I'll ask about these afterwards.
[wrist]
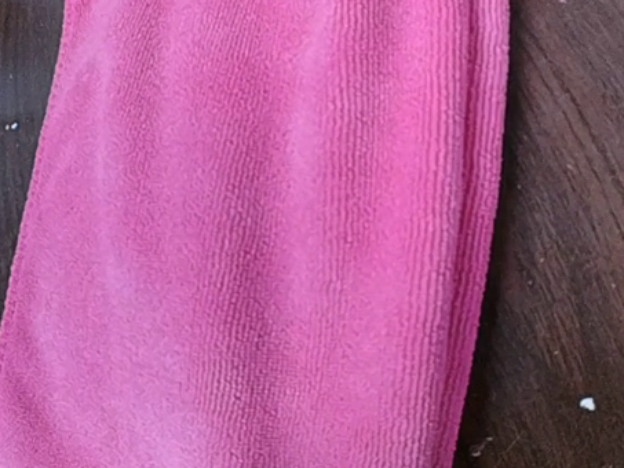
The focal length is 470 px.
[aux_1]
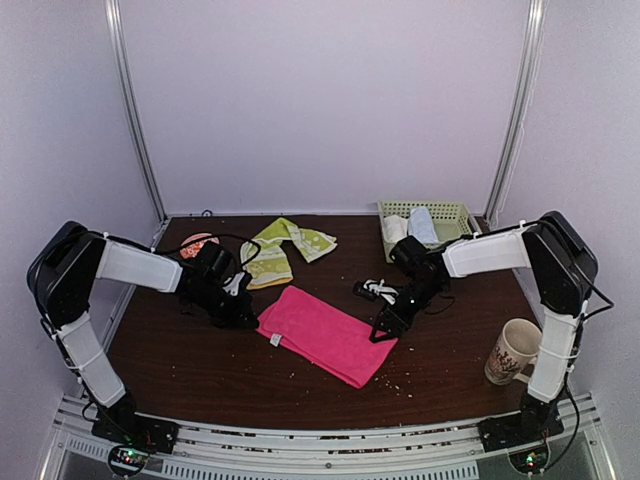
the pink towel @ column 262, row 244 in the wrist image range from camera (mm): 99
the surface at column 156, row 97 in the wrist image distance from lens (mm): 116
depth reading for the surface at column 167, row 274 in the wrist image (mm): 106
